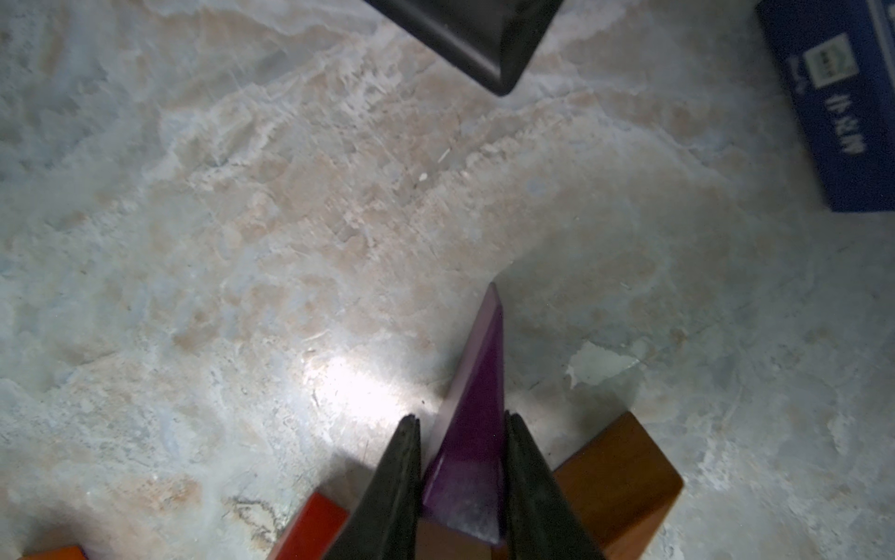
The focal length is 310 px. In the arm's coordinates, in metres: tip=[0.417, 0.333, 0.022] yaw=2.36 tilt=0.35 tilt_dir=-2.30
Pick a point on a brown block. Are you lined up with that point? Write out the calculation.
Brown block: at (616, 475)
Spot straight below the gripper: (457, 456)
Gap right in the picture ≈ 0.046 m
Gap up in the picture ≈ -0.002 m
Picture right, in the arm's axes = (cos(yaw), sin(yaw)) = (cos(2.36), sin(2.36)) = (-0.710, 0.704)
Picture up, in the arm's axes = (-sin(yaw), cos(yaw)) = (-0.704, -0.710)
Move = gap right * picture right + gap up * picture up = 0.046 * (-0.710, 0.704) + (-0.002) * (-0.704, -0.710) = (-0.031, 0.034) m
Goal = tip + move = (0.417, 0.333) + (-0.031, 0.034) = (0.386, 0.367) m
Distance to move = sqrt((-0.031)^2 + 0.034^2) = 0.046 m
Lined up (within 0.02 m)? 0.046 >= 0.02, so no
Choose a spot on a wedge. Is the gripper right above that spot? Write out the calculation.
Wedge: at (477, 388)
Spot straight below the gripper: (457, 456)
Gap right in the picture ≈ 0.005 m
Gap up in the picture ≈ 0.025 m
Picture right, in the arm's axes = (cos(yaw), sin(yaw)) = (cos(2.36), sin(2.36)) = (-0.710, 0.704)
Picture up, in the arm's axes = (-sin(yaw), cos(yaw)) = (-0.704, -0.710)
Move = gap right * picture right + gap up * picture up = 0.005 * (-0.710, 0.704) + 0.025 * (-0.704, -0.710) = (-0.021, -0.014) m
Goal = tip + move = (0.417, 0.333) + (-0.021, -0.014) = (0.396, 0.319) m
Distance to move = sqrt((-0.021)^2 + (-0.014)^2) = 0.025 m
Lined up (within 0.02 m)? 0.025 >= 0.02, so no
